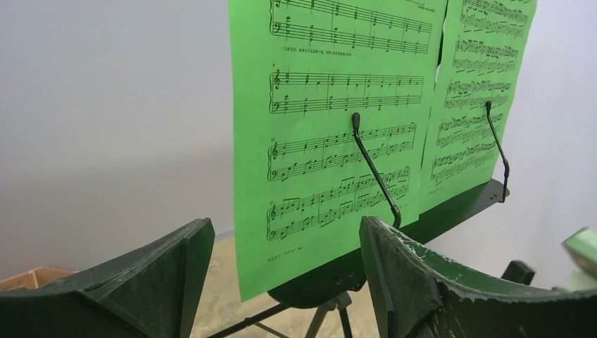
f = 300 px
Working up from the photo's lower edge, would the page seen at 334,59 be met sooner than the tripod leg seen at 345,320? No
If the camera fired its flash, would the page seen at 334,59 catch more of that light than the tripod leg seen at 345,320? Yes
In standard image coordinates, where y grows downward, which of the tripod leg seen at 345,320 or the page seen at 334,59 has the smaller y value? The page
